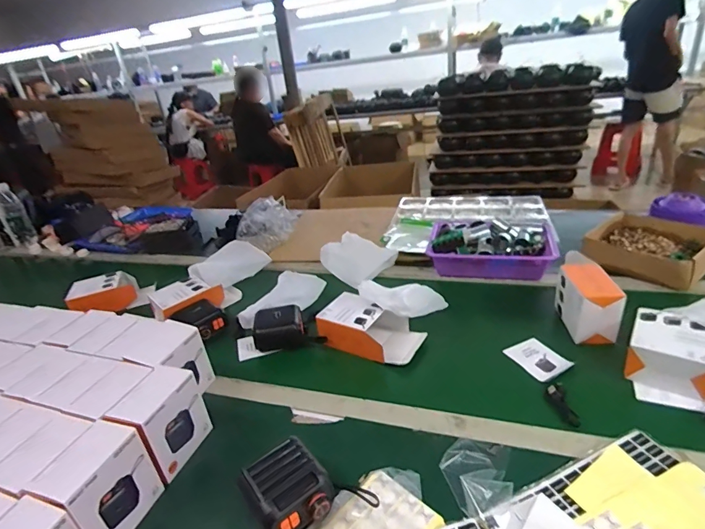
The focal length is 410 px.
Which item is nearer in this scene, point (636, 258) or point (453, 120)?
point (636, 258)

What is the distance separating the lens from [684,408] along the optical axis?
1.855 feet

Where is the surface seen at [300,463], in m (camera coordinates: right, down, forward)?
(-0.061, 0.237, 0.483)

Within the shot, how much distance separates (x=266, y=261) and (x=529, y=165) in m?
1.994

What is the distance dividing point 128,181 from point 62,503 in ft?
6.169

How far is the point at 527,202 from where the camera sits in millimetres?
1304

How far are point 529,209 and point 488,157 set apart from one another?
1.430 metres

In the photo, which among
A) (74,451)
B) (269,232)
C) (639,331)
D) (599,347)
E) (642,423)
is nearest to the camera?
(74,451)

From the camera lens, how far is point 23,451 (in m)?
0.473

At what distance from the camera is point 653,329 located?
623mm

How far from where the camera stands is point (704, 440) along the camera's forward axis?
52.5 centimetres

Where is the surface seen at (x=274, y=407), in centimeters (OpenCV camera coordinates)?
(-12.5, 23.0, 65.1)

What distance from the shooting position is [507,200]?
135.5 centimetres

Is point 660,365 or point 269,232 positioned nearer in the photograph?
point 660,365

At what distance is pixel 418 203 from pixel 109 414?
109.4cm

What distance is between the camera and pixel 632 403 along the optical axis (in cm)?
58.8

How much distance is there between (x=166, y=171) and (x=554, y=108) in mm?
2162

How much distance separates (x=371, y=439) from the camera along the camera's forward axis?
0.572 m

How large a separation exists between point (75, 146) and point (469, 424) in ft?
7.009

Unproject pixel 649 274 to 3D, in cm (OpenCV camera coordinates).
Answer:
(60.0, 1.9, 82.1)

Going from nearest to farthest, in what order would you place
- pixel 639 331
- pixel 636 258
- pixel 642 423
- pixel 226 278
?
pixel 642 423 → pixel 639 331 → pixel 636 258 → pixel 226 278

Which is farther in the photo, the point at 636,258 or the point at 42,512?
the point at 636,258

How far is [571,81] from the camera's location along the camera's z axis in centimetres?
227.0
